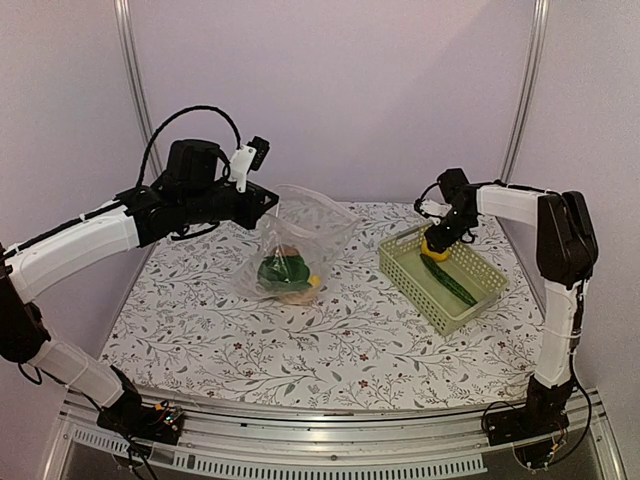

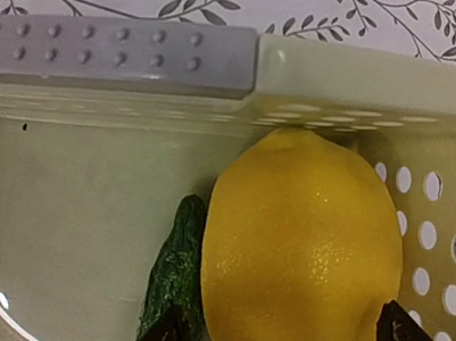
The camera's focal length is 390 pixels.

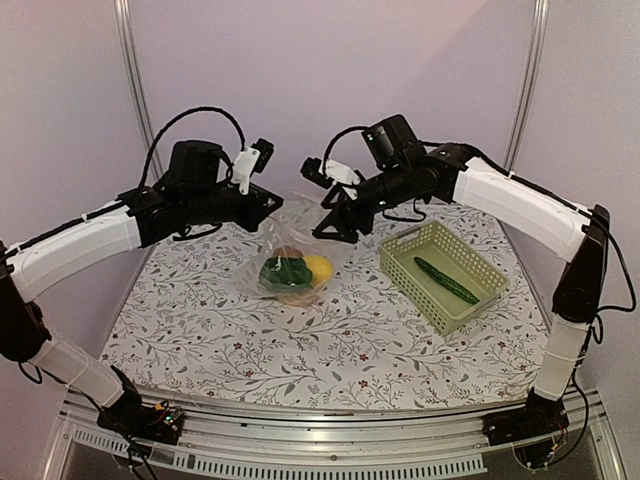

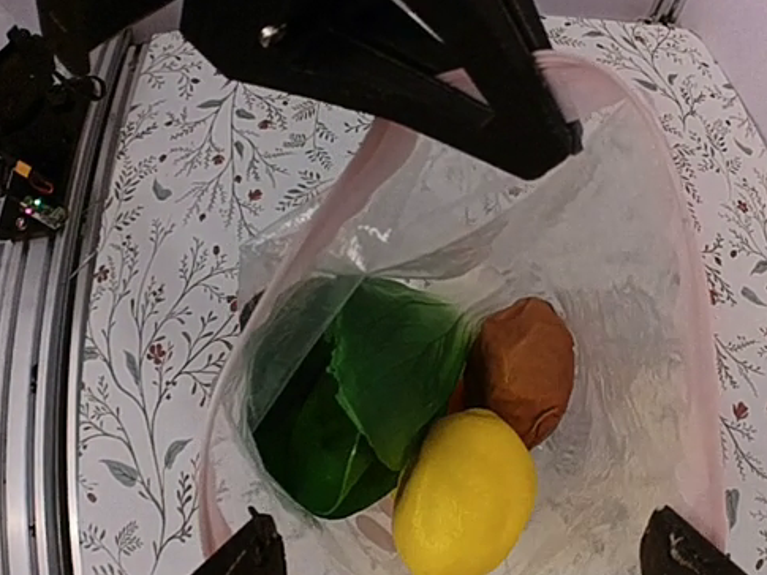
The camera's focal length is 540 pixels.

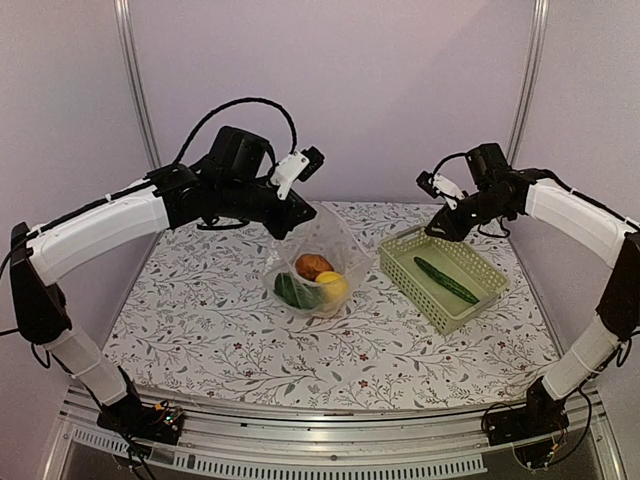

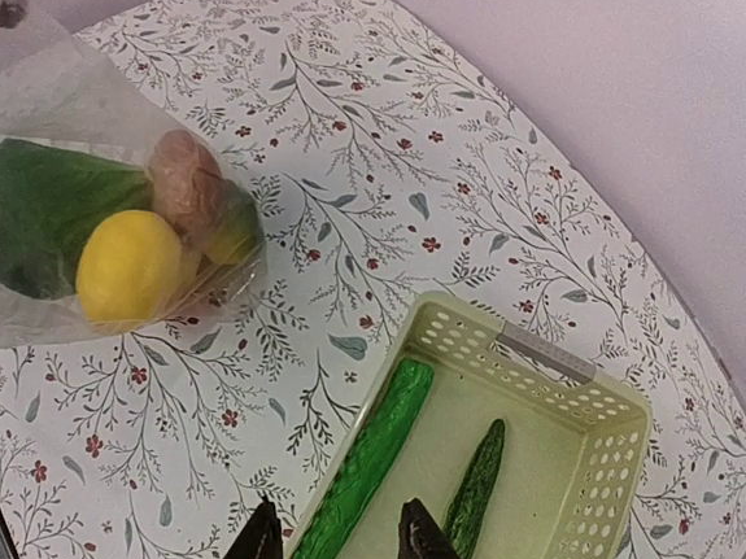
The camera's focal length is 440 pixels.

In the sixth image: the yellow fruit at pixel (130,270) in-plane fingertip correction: 4.5 in left / 0.0 in up
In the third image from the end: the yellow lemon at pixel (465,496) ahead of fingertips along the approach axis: 3.4 in
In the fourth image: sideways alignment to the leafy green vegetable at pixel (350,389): 1.4 in left
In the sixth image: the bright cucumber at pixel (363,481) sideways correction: 0.8 in right
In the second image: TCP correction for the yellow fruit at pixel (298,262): 0.2 in right / 0.5 in up
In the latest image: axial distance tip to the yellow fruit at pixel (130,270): 5.9 in
